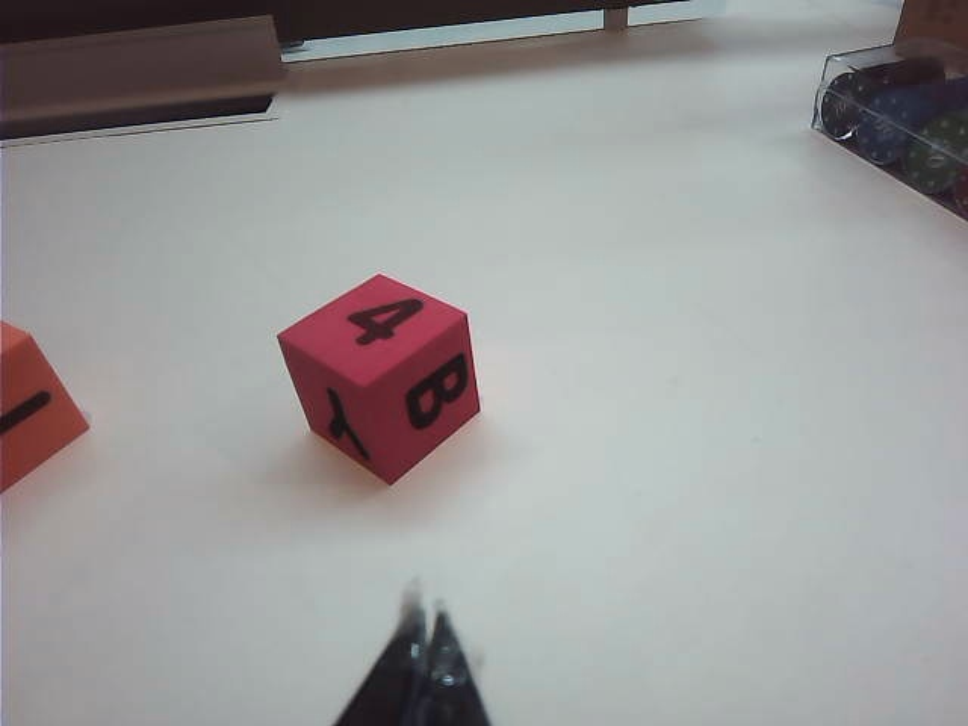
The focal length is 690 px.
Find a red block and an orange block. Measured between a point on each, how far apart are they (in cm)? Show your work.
Red block: at (378, 362), depth ≈ 23.7 cm
Orange block: at (41, 419), depth ≈ 27.9 cm
Difference in the image plane ≈ 14.5 cm
Depth difference = 27.9 - 23.7 = 4.2 cm
Straight-line distance = sqrt(difference in the image plane^2 + depth difference^2) = sqrt(14.5^2 + 4.2^2) = 15.1 cm
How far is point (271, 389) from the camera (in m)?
0.308
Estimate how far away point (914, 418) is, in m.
0.264
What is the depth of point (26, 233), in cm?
45.0
